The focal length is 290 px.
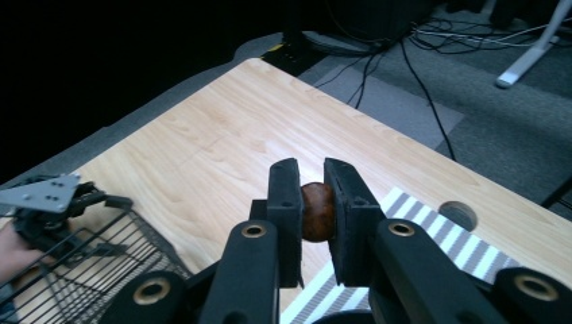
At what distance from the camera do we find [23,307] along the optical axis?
0.396 m

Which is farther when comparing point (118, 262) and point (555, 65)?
point (555, 65)

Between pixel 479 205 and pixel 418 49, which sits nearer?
pixel 479 205

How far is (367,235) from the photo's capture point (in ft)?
0.254

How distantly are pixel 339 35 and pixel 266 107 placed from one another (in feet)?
4.550

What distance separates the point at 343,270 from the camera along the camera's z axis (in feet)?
0.266

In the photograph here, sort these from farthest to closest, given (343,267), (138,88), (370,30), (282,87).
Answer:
1. (370,30)
2. (138,88)
3. (282,87)
4. (343,267)

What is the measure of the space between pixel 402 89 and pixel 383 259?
1604 mm

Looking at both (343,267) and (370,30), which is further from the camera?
(370,30)

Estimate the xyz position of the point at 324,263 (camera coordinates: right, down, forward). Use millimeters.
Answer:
(51, 135, 387)

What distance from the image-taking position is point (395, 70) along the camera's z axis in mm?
1603

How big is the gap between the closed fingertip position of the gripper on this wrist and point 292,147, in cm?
40.4

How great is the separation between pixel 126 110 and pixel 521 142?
5.927 ft

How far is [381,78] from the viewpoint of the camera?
5.173ft

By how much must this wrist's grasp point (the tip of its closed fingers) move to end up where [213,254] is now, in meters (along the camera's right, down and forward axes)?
(-0.110, 0.125, 0.302)

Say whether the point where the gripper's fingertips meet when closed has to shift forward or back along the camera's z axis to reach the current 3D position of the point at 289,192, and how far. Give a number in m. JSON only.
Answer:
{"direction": "back", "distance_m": 0.030}

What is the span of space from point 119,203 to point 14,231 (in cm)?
12.6

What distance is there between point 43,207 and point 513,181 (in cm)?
140.6

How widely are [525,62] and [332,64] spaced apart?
0.962 m

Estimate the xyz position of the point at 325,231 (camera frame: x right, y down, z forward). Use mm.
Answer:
(12, 21, 90)

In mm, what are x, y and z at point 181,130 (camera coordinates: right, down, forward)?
(-205, -62, 579)

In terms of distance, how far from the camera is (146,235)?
0.431m

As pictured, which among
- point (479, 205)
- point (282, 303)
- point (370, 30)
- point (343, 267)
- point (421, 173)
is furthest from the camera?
point (370, 30)

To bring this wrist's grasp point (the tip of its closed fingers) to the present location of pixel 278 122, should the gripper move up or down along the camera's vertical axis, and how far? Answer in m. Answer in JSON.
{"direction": "up", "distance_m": 0.082}

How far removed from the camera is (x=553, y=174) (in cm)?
112.4

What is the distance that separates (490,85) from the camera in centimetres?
145.3

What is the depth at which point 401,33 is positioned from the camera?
1.669 m
